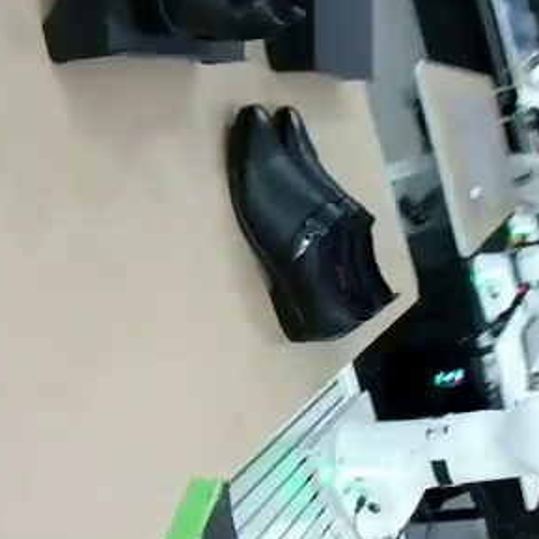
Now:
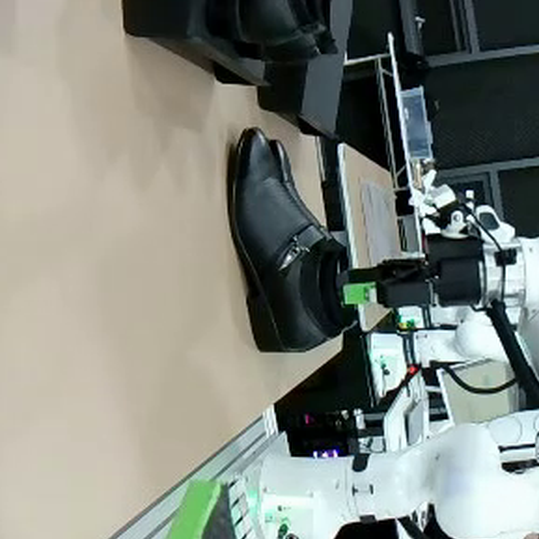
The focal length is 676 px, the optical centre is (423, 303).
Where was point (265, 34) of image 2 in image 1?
[203, 23]
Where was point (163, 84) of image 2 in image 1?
[117, 96]
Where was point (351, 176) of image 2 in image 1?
[435, 94]
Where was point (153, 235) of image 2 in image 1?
[123, 270]
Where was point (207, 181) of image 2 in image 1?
[199, 180]
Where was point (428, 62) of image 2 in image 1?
out of view
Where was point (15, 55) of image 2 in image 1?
out of view
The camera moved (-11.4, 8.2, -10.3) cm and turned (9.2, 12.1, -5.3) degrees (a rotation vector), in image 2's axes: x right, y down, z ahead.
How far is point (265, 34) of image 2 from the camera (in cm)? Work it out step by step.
Same point in image 1: (203, 23)
Lens distortion: too large to triangulate
Depth ≈ 56.7 cm
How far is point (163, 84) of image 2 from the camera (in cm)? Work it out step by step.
Same point in image 1: (117, 96)
Lens distortion: too large to triangulate
Depth ≈ 59.5 cm
